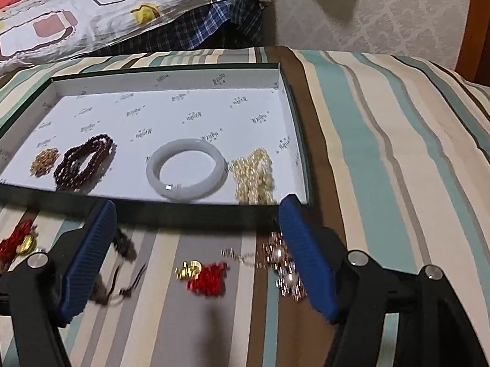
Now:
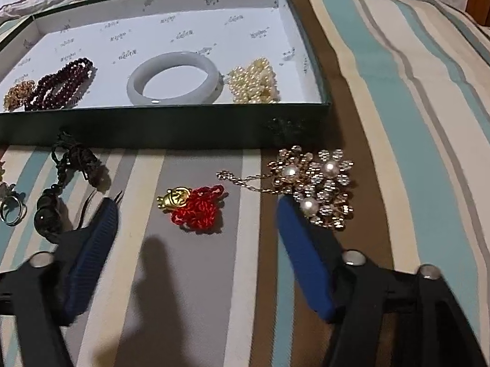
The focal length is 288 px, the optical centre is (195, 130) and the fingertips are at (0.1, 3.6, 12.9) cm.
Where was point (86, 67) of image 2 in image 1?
[108, 144]
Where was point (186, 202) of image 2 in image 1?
[198, 274]
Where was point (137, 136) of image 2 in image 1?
[157, 216]
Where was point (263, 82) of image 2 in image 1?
[260, 175]
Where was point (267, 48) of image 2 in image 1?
[266, 135]
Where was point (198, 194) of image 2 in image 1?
[208, 269]
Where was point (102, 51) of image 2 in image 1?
[120, 126]
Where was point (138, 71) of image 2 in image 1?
[155, 156]
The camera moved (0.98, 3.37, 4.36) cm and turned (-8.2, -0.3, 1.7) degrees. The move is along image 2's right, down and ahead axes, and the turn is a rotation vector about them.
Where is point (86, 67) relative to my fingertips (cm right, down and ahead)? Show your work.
Match in image 1: (108, 144)
Lens distortion: too large to triangulate
Depth: about 24.1 cm
Right of the camera: about -9.8 cm
Down from the camera: about -5.7 cm
From the fingertips = (right, down, depth) - fingertips = (-9.8, -5.7, 24.1) - (0.1, 3.6, 12.9) = (-9.9, -9.3, 11.2) cm
Between the fingers? no
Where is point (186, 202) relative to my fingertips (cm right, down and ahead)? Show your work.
Match in image 1: (198, 274)
Lens distortion: too large to triangulate
Depth: about 13.9 cm
Right of the camera = (x - centre x) * depth / focal length = (186 - 195) * 13.9 / 288 = -0.4 cm
Down from the camera = (y - centre y) * depth / focal length = (202 - 130) * 13.9 / 288 = 3.5 cm
From the fingertips = (right, down, depth) - fingertips = (-0.4, 3.5, 13.9) - (0.1, 3.6, 12.9) = (-0.5, -0.1, 1.0) cm
Between the fingers? maybe
